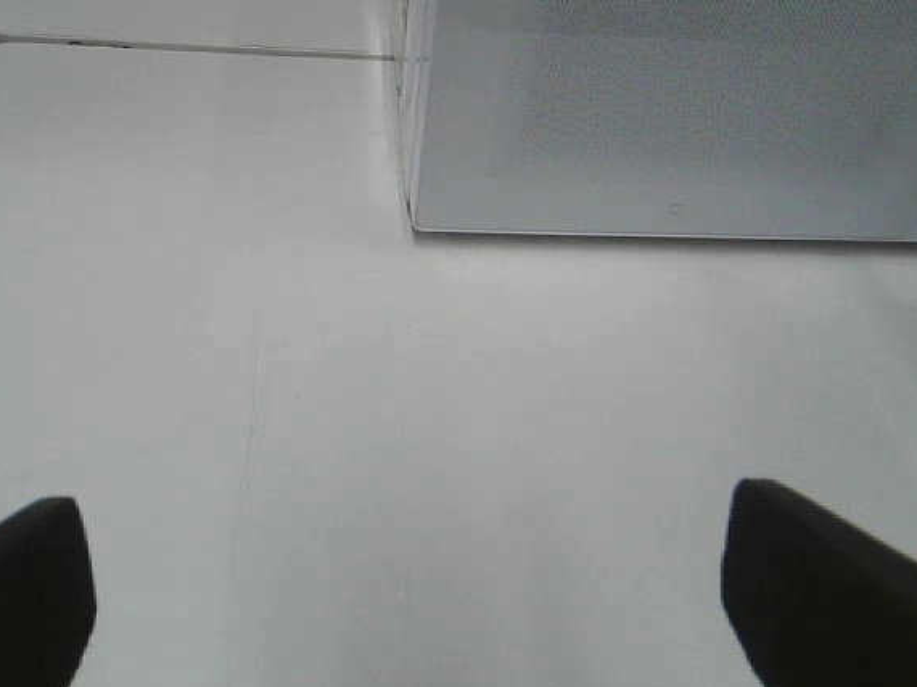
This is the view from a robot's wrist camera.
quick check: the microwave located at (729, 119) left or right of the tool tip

right

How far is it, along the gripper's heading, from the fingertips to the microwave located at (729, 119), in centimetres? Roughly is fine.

37 cm

